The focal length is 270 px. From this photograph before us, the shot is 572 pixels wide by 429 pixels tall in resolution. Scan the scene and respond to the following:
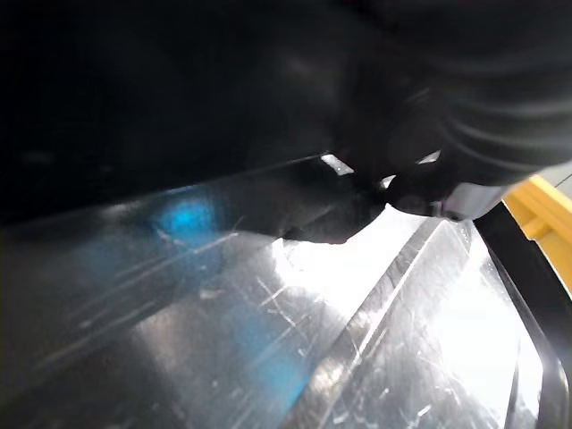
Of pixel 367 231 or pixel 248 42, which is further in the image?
pixel 367 231

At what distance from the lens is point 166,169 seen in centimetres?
5.3

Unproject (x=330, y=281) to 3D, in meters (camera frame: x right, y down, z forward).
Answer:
(0.010, 0.017, 0.077)

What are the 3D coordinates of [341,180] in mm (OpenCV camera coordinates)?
(17, -16, 100)

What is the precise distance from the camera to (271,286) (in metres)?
0.070

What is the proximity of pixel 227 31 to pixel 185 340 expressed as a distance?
0.057 metres

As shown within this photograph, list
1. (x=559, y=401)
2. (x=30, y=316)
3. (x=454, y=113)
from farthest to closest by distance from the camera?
(x=559, y=401)
(x=454, y=113)
(x=30, y=316)

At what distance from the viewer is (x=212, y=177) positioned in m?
0.061

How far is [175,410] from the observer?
5.1 centimetres

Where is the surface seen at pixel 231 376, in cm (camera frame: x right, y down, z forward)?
(-1.5, 3.4, 6.0)

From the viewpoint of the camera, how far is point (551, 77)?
0.140 feet

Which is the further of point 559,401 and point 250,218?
point 559,401

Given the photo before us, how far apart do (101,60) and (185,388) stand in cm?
5.8

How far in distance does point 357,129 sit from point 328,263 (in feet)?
0.138

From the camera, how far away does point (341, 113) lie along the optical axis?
73mm

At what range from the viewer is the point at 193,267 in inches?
2.15

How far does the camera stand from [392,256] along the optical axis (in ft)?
0.304

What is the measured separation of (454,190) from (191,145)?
0.063 meters

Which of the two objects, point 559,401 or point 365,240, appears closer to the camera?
point 365,240

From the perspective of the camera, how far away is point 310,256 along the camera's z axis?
0.078 metres

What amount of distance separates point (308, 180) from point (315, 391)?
6.1 centimetres

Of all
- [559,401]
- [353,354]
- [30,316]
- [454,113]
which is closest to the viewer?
[30,316]

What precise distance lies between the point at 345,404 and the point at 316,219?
5.2cm
